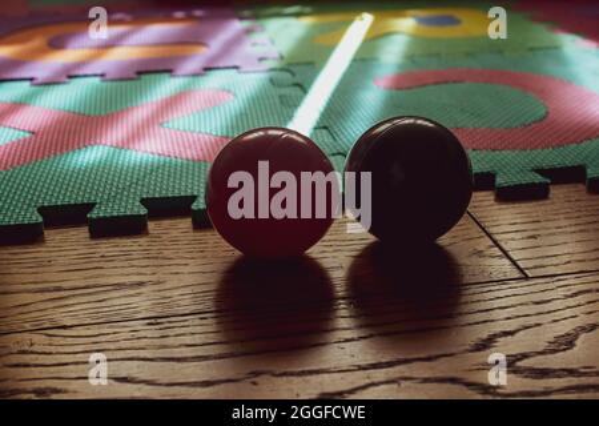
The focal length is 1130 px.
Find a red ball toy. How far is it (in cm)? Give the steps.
Position in the image: (269, 193)
Edges: (258, 129), (278, 256)
Size in the image = √((278 - 258)² + (256 - 129)²) = 129 px
True size ≈ 6.6 cm
Depth = focal length · true size / size in the image = 1130 · 6.6 / 129 = 57.8 cm
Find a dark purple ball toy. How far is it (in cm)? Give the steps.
Position in the image: (413, 179)
Edges: (393, 119), (433, 240)
Size in the image = √((433 - 393)² + (240 - 119)²) = 127 px
True size ≈ 6.7 cm
Depth = focal length · true size / size in the image = 1130 · 6.7 / 127 = 59.6 cm
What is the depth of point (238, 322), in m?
0.550
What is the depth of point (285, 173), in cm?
58.2
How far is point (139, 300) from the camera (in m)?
0.571
